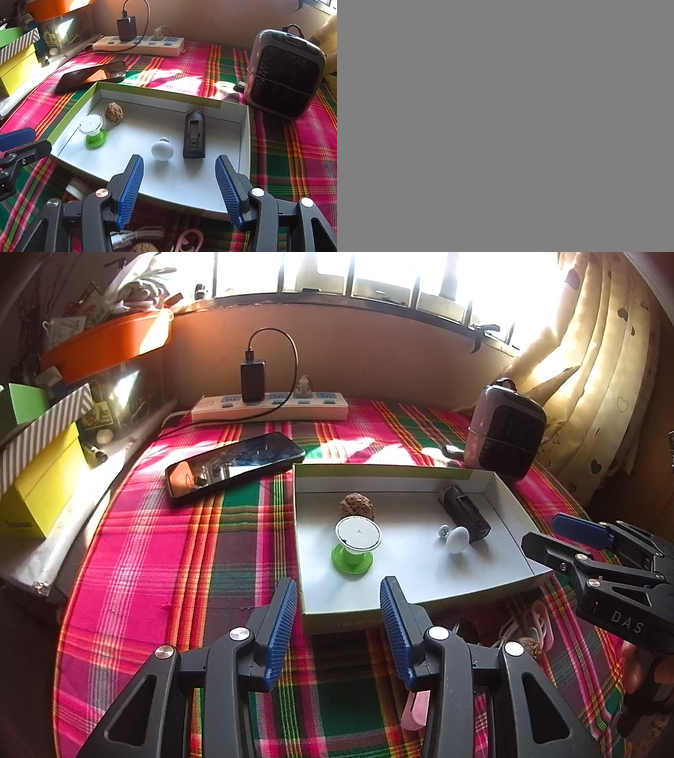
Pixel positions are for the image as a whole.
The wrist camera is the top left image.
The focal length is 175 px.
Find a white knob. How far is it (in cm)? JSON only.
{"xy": [162, 150], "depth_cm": 19.2}
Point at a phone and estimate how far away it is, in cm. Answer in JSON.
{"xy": [91, 78], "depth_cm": 32.0}
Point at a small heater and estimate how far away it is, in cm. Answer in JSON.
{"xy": [284, 72], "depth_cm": 20.7}
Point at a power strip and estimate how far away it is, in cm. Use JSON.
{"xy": [167, 48], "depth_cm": 39.4}
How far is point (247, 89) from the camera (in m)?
0.26
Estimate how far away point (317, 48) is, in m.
0.17
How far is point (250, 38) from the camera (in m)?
0.45
